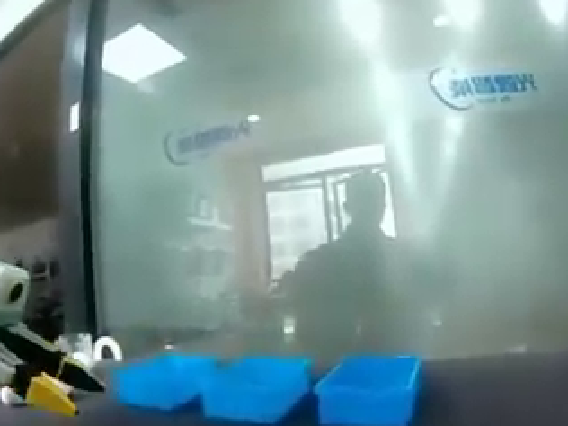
Q: Give me the range from the camera to pixel [453, 392]. Answer in a sentence.
A: The depth of pixel [453, 392] is 46.3 centimeters.
Q: Give me the depth of pixel [78, 142]. Answer in a sentence.
A: Relative to the camera, pixel [78, 142] sits at a depth of 98.9 centimeters.
Q: What's the distance to pixel [214, 81] from the camera position? Answer in a sentence.
A: The camera depth at pixel [214, 81] is 89.4 centimeters.
Q: Is it the case that pixel [29, 22] lies farther from the camera than pixel [470, 11]?
A: Yep.
Q: How much distance separates the camera from pixel [320, 184]? Answer in a sentence.
A: The range from the camera to pixel [320, 184] is 77.9 centimeters.
